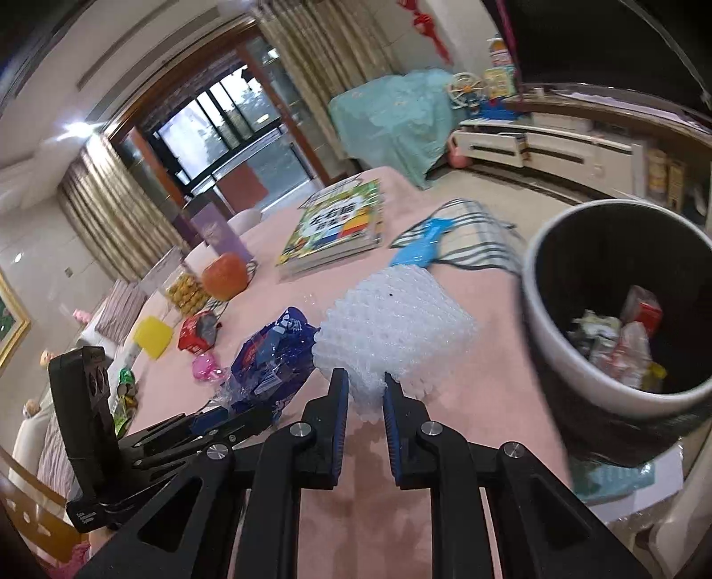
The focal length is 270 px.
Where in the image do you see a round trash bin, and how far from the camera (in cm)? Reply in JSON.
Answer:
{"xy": [552, 343], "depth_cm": 13.2}

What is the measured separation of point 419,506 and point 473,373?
0.092 metres

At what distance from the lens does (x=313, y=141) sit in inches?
88.86

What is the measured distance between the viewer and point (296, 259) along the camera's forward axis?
0.382 meters

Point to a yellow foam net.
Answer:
(153, 336)

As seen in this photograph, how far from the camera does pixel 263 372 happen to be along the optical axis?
166 mm

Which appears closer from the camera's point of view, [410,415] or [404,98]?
[410,415]

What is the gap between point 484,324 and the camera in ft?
0.625

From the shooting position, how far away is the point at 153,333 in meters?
0.461

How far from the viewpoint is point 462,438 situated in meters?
0.071

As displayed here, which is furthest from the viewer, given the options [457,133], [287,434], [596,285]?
[457,133]

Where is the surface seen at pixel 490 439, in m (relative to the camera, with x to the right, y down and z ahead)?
(0.075, 0.077, 0.134)

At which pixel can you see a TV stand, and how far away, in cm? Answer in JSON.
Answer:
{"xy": [547, 147], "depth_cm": 86.8}

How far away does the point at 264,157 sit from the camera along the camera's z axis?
3220mm

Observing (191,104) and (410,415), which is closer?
(410,415)

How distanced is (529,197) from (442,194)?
53.1cm

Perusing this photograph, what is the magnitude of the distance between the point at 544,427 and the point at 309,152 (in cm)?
276.5

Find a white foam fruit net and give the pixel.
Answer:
[391,325]

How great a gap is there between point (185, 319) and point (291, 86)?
251.3 cm

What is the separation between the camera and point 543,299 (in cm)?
17.4

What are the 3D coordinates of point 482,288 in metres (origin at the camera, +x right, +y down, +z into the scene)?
(0.102, -0.015, 0.215)
